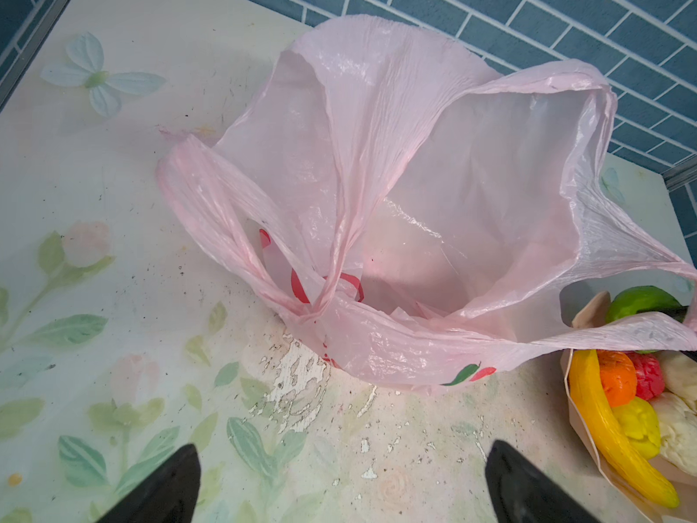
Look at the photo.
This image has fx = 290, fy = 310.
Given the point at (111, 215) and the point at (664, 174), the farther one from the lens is the point at (664, 174).
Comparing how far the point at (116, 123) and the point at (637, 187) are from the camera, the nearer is the point at (116, 123).
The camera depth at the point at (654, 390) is 0.351 metres.
